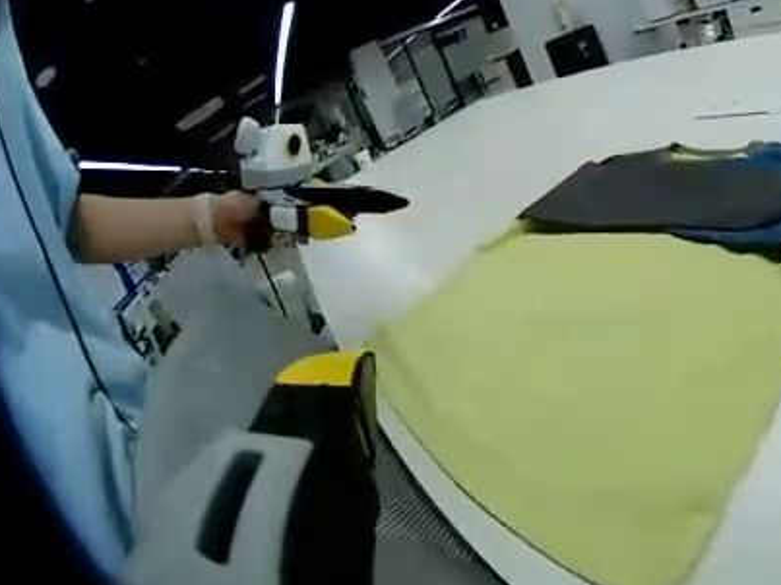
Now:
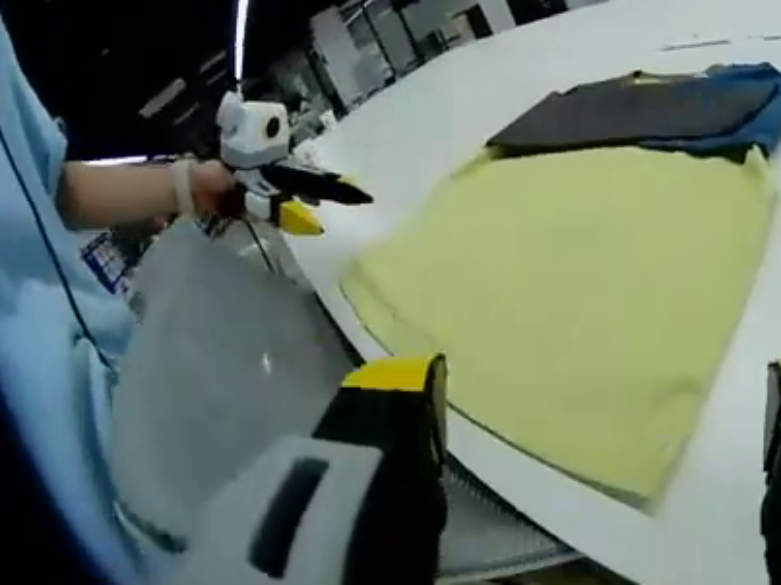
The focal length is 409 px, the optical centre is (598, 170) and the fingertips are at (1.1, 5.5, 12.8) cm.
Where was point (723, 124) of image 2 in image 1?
[761, 216]
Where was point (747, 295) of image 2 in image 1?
[773, 411]
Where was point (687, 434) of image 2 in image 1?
[698, 555]
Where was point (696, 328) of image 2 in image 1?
[719, 443]
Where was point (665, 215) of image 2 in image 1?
[696, 318]
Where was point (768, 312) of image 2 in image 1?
out of view
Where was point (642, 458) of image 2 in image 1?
[656, 573]
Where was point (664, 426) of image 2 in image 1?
[678, 543]
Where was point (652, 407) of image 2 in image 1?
[669, 523]
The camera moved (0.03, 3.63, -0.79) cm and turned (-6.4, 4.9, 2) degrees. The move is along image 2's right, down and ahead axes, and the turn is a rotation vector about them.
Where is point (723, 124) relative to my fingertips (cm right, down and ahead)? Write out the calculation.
Match in image 1: (761, 216)
Lens distortion: too large to triangulate
Depth by eye ≈ 33.3 cm
Right of the camera ≈ 10.6 cm
Down from the camera ≈ -3.8 cm
Offset = (right, down, depth) - fingertips = (10.6, -3.8, 33.3) - (1.1, 5.5, 12.8) = (9.5, -9.3, 20.5) cm
Would closing now pinch that exact spot? no
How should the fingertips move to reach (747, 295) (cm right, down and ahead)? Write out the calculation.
Match in image 1: (773, 411)
Lens distortion: too large to triangulate
Depth by eye ≈ 19.6 cm
Right of the camera ≈ 7.7 cm
Down from the camera ≈ 6.5 cm
Offset = (right, down, depth) - fingertips = (7.7, 6.5, 19.6) - (1.1, 5.5, 12.8) = (6.6, 1.0, 6.8) cm
Would closing now pinch that exact spot? no
